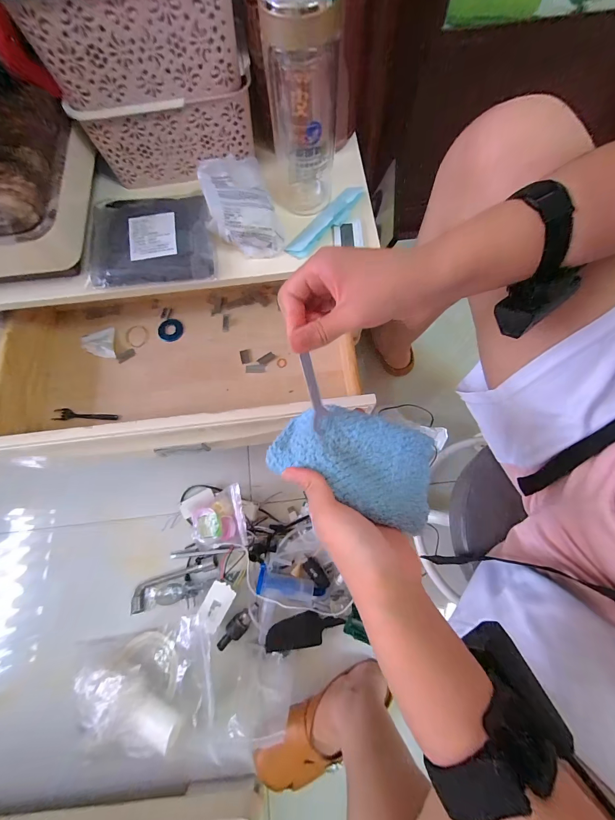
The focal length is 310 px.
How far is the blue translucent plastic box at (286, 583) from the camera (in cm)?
57.0
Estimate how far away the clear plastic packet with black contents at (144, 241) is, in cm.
42.6
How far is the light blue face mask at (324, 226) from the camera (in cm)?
44.0
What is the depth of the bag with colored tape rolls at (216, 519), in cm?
58.4
